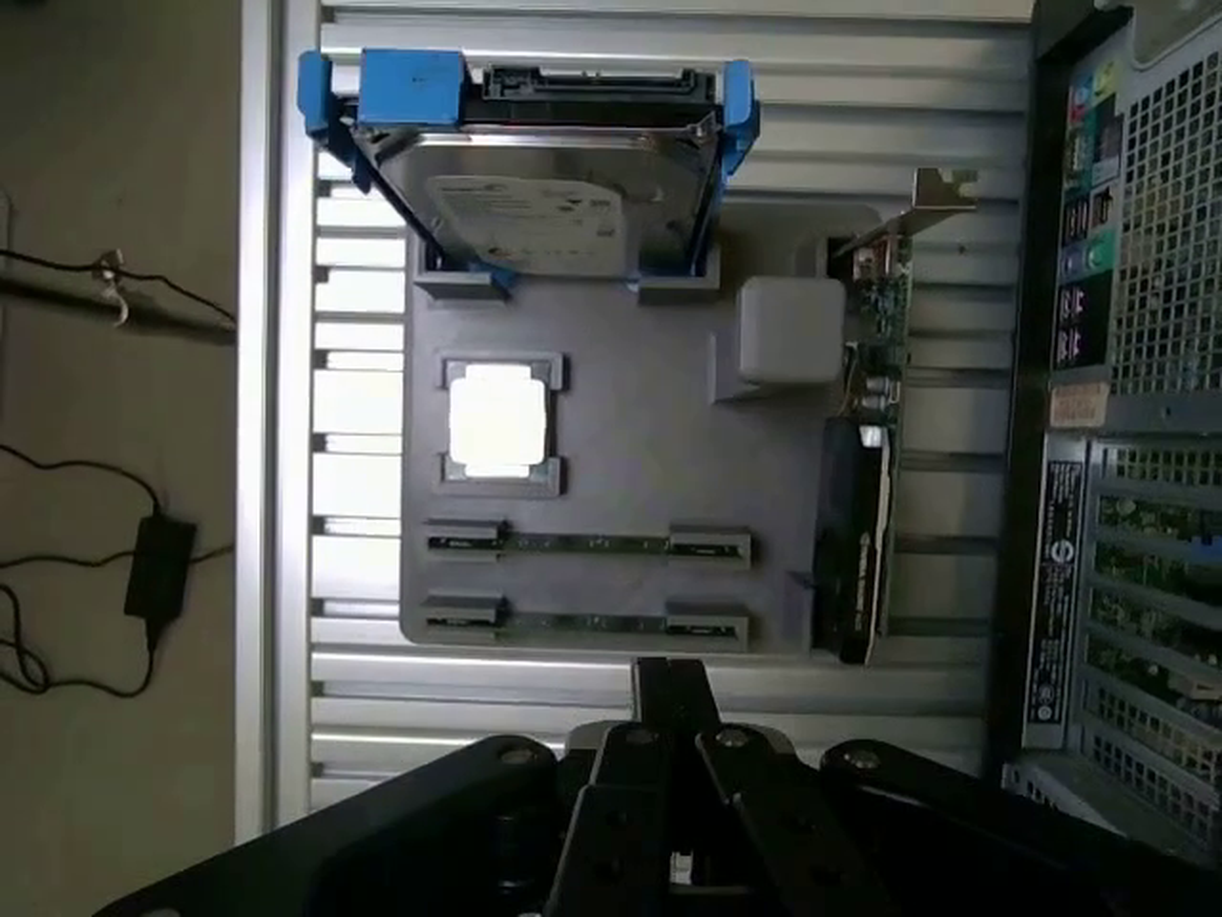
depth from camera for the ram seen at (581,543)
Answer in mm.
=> About 345 mm
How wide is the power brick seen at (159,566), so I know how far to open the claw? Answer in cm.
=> About 9.8 cm
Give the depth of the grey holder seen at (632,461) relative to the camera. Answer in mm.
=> About 344 mm
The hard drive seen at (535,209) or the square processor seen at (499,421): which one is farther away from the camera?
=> The square processor
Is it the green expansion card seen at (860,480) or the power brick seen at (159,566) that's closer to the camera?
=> The green expansion card
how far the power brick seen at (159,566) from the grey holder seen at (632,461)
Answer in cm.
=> About 119.7 cm
